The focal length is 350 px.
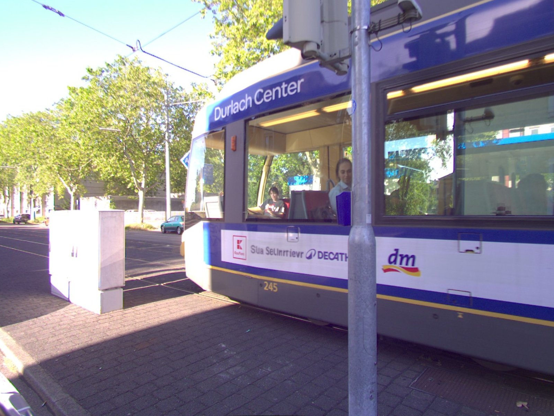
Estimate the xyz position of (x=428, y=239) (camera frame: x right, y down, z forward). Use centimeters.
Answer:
(116, 23, 268)

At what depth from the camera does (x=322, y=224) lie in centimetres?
349

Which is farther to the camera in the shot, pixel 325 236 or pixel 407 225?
pixel 407 225

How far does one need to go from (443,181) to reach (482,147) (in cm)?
36

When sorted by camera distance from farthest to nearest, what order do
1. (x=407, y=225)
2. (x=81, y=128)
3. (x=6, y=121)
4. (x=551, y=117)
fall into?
(x=6, y=121), (x=81, y=128), (x=407, y=225), (x=551, y=117)

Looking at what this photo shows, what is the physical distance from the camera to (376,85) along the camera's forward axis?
1930 millimetres

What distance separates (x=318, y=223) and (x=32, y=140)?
155ft

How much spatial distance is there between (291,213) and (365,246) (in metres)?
0.98

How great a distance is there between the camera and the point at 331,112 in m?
3.46

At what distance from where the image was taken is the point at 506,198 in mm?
2542

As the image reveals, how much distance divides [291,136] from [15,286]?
5.99 metres

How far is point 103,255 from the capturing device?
462 centimetres

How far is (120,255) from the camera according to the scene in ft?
15.8

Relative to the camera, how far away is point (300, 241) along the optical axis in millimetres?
3652

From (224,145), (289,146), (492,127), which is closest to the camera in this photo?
(492,127)

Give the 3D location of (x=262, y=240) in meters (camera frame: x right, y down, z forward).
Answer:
(-0.16, 0.36, 4.01)

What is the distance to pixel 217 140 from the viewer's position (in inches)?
183

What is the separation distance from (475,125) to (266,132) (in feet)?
14.5

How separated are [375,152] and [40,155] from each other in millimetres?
47349

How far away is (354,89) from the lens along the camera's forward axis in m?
1.92

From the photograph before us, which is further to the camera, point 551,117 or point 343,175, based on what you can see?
point 343,175

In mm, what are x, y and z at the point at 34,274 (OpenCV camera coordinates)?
(-5527, 1474, 7756)

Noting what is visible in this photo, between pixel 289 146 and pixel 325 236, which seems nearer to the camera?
pixel 325 236
